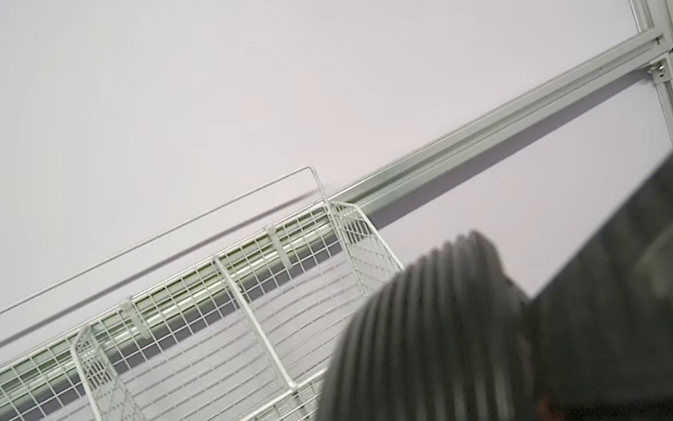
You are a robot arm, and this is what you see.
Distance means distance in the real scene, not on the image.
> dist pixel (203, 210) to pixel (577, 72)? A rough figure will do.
413 millimeters
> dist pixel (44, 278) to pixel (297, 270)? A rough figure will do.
200 millimeters
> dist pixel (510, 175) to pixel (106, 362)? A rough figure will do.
425 millimeters
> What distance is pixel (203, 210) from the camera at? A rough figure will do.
505 millimeters
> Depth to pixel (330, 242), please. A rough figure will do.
521 millimeters
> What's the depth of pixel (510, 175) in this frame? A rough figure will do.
586 millimeters
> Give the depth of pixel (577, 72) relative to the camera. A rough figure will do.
584 millimeters
